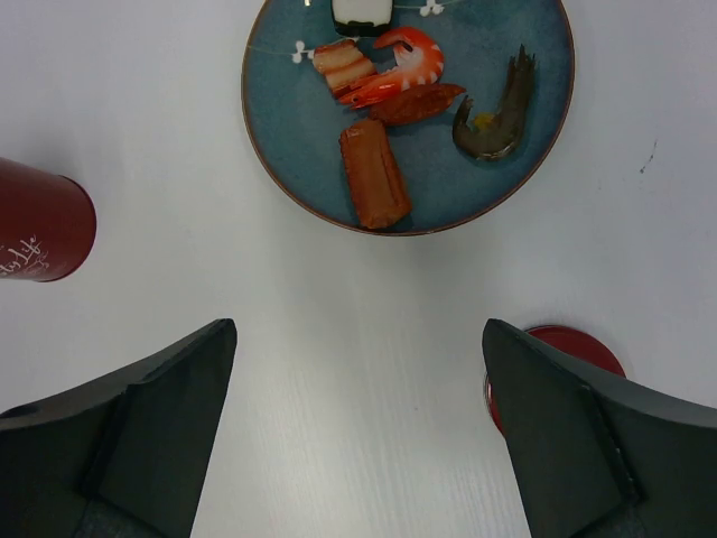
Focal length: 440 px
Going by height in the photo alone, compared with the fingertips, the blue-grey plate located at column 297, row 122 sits higher.
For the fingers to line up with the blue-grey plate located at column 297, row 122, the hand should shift 43 millimeters to the left.
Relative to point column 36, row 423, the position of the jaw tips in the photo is higher.
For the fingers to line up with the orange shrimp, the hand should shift 40 millimeters to the right.
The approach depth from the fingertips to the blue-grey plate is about 194 millimeters.
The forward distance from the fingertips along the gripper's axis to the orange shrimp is 216 millimeters.
